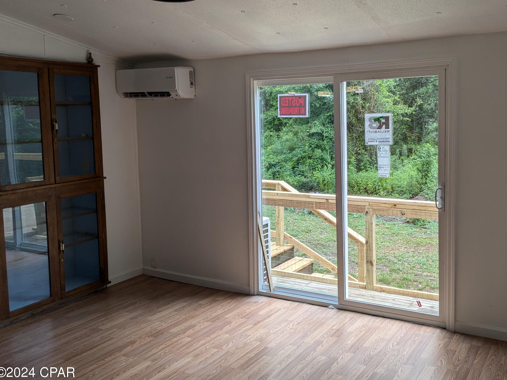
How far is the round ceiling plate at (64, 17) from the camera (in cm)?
389.9
